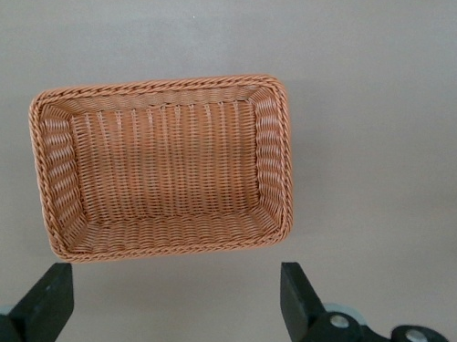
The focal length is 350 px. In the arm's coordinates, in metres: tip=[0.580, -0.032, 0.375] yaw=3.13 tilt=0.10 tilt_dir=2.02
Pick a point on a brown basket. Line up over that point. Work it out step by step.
Brown basket: pixel (163, 167)
Where the gripper would land: (181, 134)
Error right in the picture ≈ -0.028 m
Error up in the picture ≈ -0.050 m
Picture right, in the arm's axes = (cos(yaw), sin(yaw)) = (cos(3.13), sin(3.13)) = (-1.000, 0.012)
Picture up, in the arm's axes = (-sin(yaw), cos(yaw)) = (-0.012, -1.000)
Move = error right × picture right + error up × picture up = -0.028 × (-1.000, 0.012) + (-0.050) × (-0.012, -1.000) = (0.029, 0.050) m
Target = tip + move = (0.580, -0.032) + (0.029, 0.050) = (0.609, 0.018) m
Distance to move = √(0.029² + 0.050²) = 0.058 m
Lined up before moving (within 0.02 m)? 0.058 ≥ 0.02, so no
